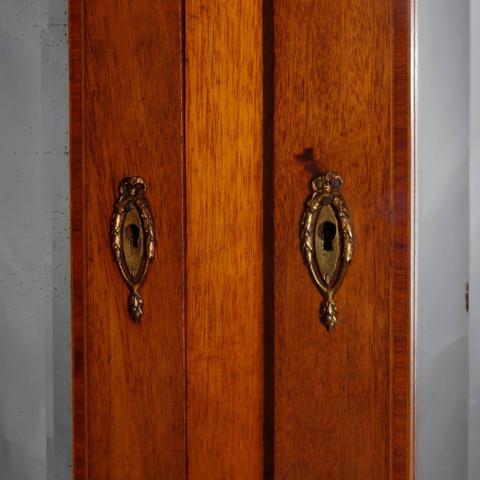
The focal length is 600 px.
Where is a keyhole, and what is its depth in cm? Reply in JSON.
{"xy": [327, 234], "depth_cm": 33.0}
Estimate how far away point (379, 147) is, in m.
0.32
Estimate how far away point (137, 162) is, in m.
0.35
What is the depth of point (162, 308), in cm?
34.6
